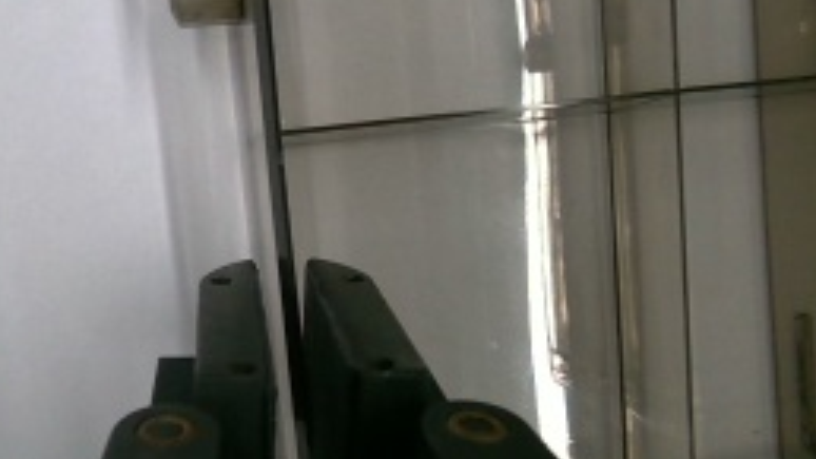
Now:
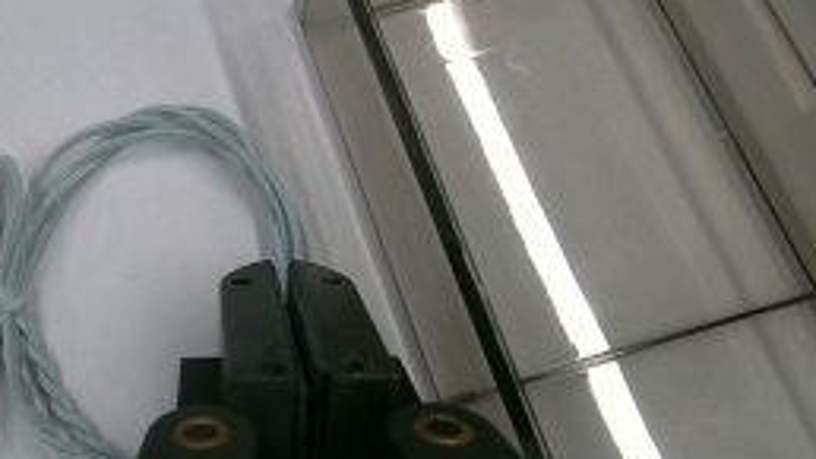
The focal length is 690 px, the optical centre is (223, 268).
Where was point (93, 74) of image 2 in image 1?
out of view
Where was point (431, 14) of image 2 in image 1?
out of view
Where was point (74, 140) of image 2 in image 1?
out of view
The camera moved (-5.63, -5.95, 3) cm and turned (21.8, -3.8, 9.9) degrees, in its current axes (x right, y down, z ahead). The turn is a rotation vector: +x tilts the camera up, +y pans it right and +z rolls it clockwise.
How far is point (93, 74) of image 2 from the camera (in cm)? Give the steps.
Same point in image 1: out of view, so can't triangulate
Estimated depth ≈ 12.6 cm
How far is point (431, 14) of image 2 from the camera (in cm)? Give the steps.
Same point in image 1: out of view, so can't triangulate
Estimated depth ≈ 13.0 cm
